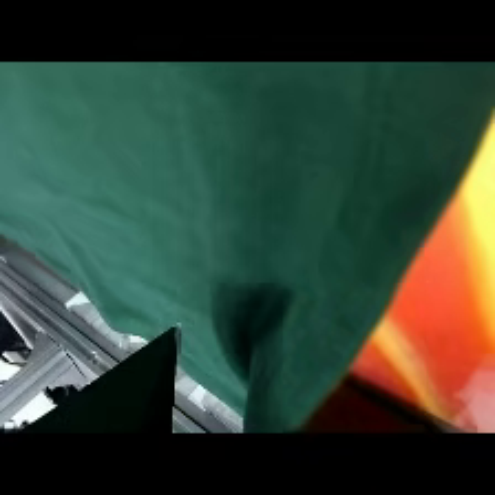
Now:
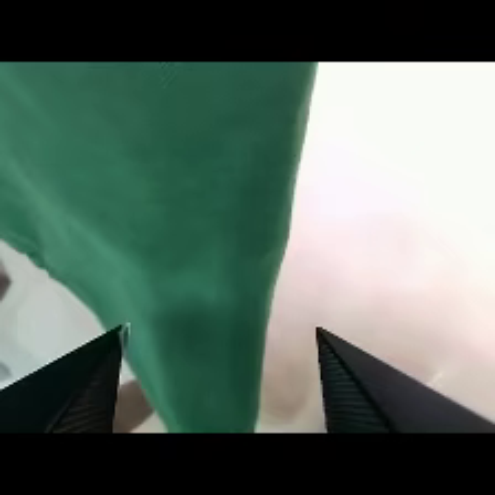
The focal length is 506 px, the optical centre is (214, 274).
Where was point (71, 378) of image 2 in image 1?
on the gripper
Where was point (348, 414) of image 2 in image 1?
on the gripper
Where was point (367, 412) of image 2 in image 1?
on the gripper
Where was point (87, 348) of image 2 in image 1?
on the gripper
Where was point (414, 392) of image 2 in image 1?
on the gripper
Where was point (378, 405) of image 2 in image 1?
on the gripper
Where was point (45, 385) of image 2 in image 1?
on the gripper
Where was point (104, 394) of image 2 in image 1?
on the gripper
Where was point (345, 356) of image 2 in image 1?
on the gripper
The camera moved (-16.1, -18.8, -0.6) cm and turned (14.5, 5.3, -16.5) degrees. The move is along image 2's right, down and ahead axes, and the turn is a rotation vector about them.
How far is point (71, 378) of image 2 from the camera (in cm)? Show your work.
Match in image 1: it moves with the camera, so can't triangulate
Estimated depth: about 14.8 cm
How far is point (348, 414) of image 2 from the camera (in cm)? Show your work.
Match in image 1: it moves with the camera, so can't triangulate
Estimated depth: about 16.3 cm
